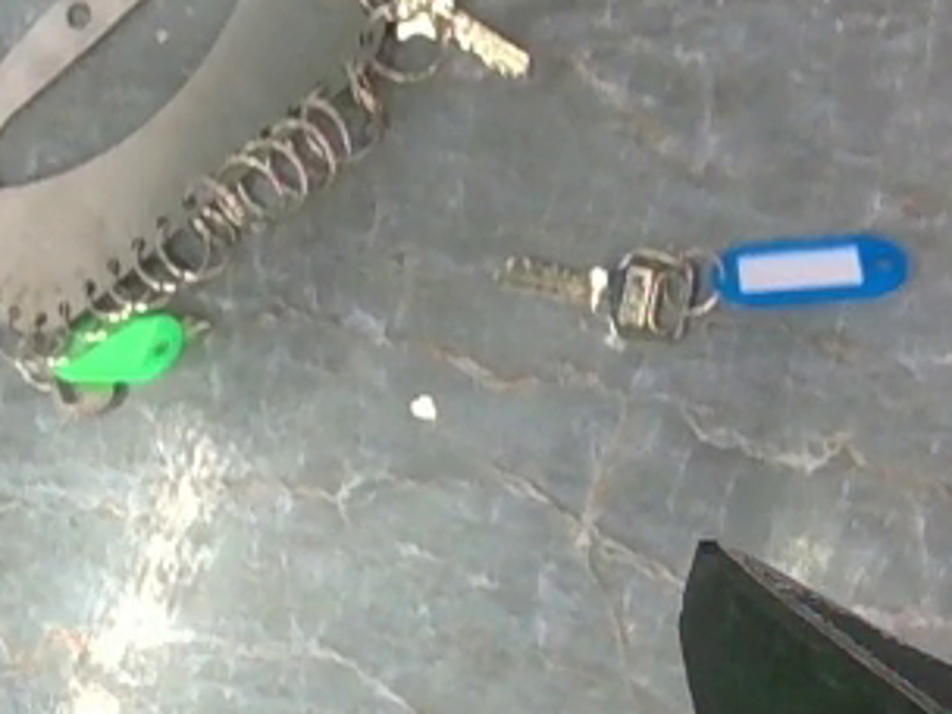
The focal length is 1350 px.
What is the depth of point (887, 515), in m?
0.351
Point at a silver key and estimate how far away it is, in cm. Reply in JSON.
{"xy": [424, 7], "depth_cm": 38.0}
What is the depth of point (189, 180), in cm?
39.4
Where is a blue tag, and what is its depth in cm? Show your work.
Position in the image: (775, 274)
Edge pixels: (714, 278), (911, 263)
Size in pixels = √((911 − 714)² + (278 − 263)²) = 198 px
True size ≈ 4.8 cm
Distance from the camera = focal length × true size ÷ size in pixels = 1350 × 4.8 ÷ 198 = 32.7 cm
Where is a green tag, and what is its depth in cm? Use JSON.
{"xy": [120, 352], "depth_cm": 39.0}
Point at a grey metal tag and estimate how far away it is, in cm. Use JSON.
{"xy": [92, 214], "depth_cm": 40.3}
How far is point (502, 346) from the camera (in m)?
0.377
